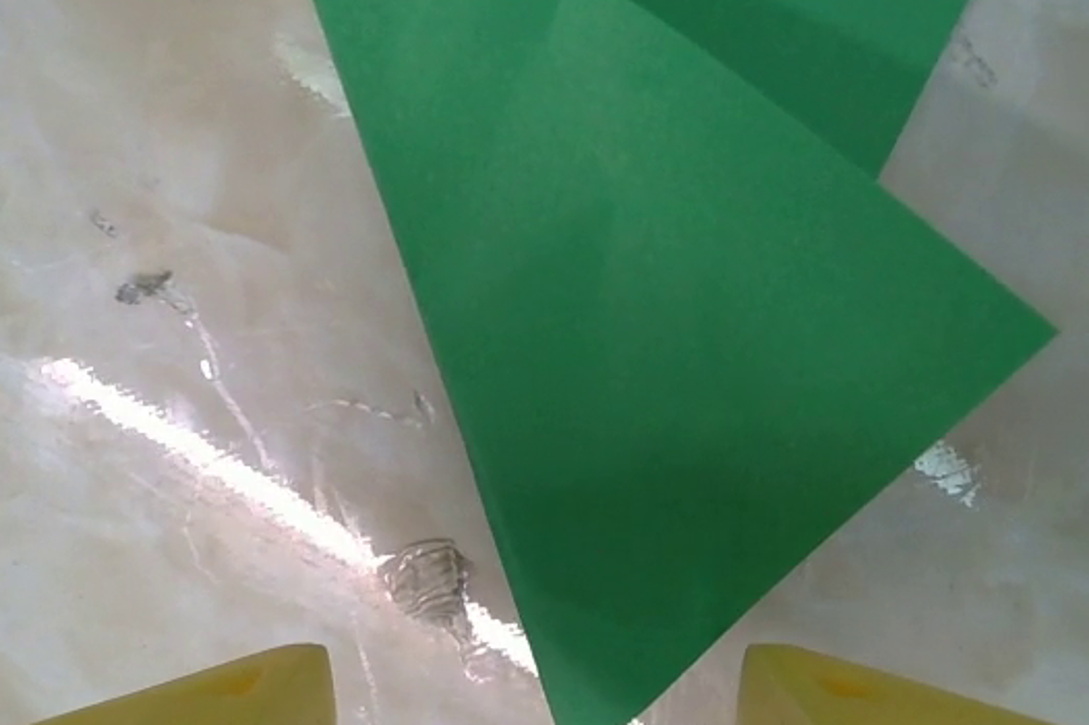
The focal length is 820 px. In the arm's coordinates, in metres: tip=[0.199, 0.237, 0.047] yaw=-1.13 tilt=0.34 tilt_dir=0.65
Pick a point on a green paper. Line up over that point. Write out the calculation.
Green paper: pixel (655, 284)
Where the gripper would land: (552, 577)
Gap right in the image ≈ 0.016 m
Gap up in the image ≈ 0.045 m
Image right, in the arm's axes = (cos(yaw), sin(yaw)) = (cos(-1.13), sin(-1.13)) = (0.427, -0.904)
Image up, in the arm's axes = (-sin(yaw), cos(yaw)) = (0.904, 0.427)
Move = gap right × image right + gap up × image up = 0.016 × (0.427, -0.904) + 0.045 × (0.904, 0.427) = (0.048, 0.005) m
Target = tip + move = (0.199, 0.237) + (0.048, 0.005) = (0.247, 0.242) m
Length of the move = √(0.048² + 0.005²) = 0.048 m
Already lined up (within 0.02 m)? 0.048 ≥ 0.02, so no
